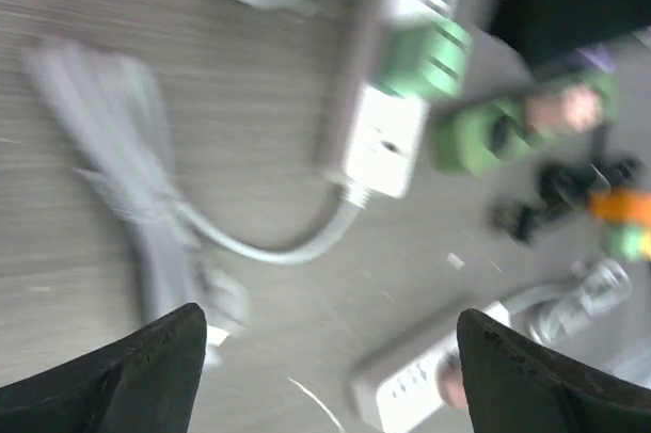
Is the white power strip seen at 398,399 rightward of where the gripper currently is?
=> yes
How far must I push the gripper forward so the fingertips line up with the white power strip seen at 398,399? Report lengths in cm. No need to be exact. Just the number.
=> 6
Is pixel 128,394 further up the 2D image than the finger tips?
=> no
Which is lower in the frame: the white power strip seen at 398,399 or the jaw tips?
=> the white power strip seen at 398,399
